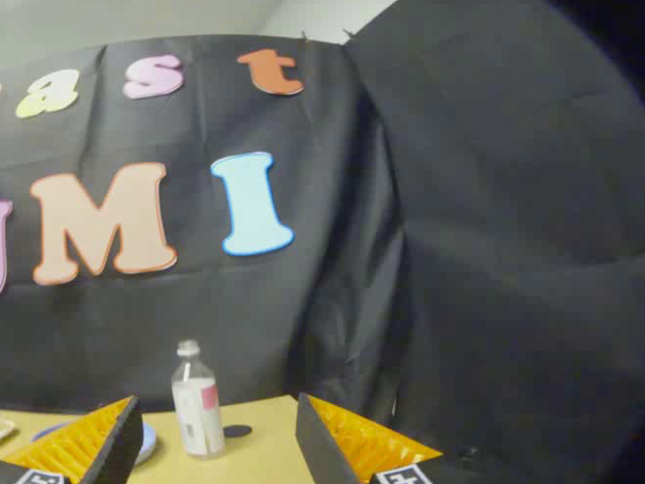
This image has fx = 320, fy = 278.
> I want to know how far the point at (x=470, y=307) is from the camera. (Unit: centimeters)
About 65.7 centimeters.
> I want to know how far the point at (x=252, y=271) is from the camera. (Unit: centimeters)
About 72.0 centimeters.
> I want to know how far the point at (x=182, y=231) is from the camera. (Unit: centimeters)
About 70.0 centimeters.
